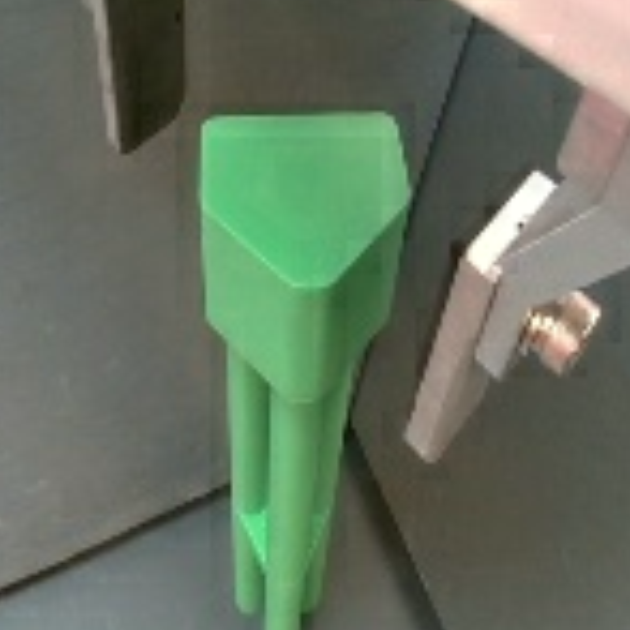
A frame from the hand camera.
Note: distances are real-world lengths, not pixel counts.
**Question:** How far off is pixel (117,405) from pixel (126,439)?
**Answer:** 10 mm

**Question:** What's the z-distance of pixel (550,272) from the camera?
**Answer:** 108 mm

**Question:** Give me the range from the camera to pixel (619,473).
**Answer:** 214 mm

**Question:** How far into the scene is pixel (529,546), counting from the camera?
**Answer:** 223 mm

**Question:** I need the actual distance from pixel (550,272) to pixel (619,473), not the on-screen one.
**Answer:** 127 mm

